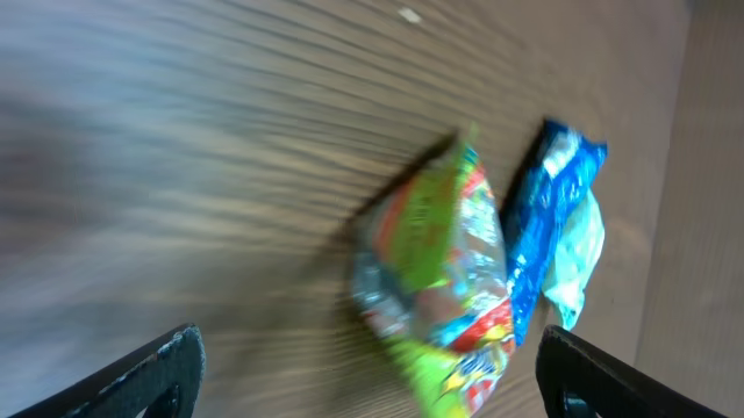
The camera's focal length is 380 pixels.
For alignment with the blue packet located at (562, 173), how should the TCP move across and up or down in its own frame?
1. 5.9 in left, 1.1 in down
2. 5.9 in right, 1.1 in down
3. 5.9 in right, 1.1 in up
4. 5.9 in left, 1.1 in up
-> 2. 5.9 in right, 1.1 in down
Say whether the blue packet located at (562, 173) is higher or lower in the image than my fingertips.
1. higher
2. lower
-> 1. higher
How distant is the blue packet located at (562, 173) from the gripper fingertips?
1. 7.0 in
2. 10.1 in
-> 2. 10.1 in
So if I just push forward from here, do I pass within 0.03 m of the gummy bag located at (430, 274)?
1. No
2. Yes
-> 1. No
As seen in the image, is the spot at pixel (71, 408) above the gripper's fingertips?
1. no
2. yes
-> 1. no
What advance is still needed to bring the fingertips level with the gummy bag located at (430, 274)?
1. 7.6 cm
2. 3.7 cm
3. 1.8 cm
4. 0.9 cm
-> 1. 7.6 cm
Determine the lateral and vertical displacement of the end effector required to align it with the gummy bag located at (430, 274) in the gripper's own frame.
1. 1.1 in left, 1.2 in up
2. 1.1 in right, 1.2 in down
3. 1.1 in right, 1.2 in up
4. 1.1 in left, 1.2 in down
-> 2. 1.1 in right, 1.2 in down
